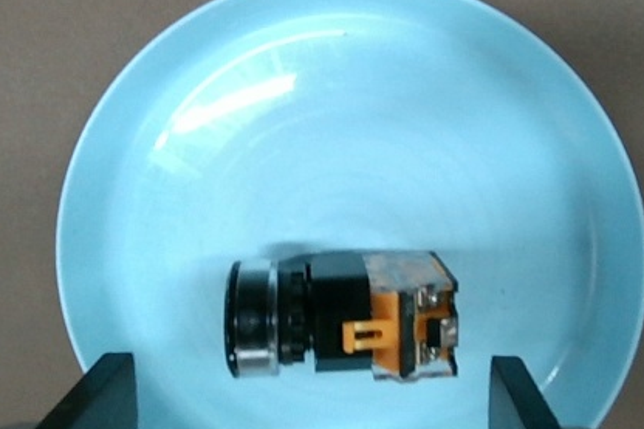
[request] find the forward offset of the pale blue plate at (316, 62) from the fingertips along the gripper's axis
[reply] 3.5cm
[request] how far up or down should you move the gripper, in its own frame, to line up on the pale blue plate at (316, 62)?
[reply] up: 9.1cm
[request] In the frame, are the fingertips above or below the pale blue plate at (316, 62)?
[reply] below
